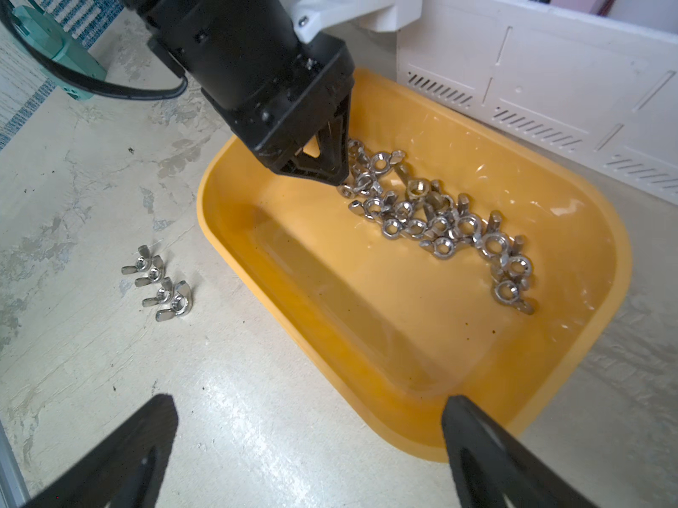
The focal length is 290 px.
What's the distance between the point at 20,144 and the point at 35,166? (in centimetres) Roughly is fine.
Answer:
7 cm
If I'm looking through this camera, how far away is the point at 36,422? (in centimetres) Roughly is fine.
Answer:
25 cm
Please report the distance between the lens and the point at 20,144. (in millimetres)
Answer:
391 mm
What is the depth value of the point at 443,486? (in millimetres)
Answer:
192 mm
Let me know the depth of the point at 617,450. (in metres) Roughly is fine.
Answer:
0.18 m
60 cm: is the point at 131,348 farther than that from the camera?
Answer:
no
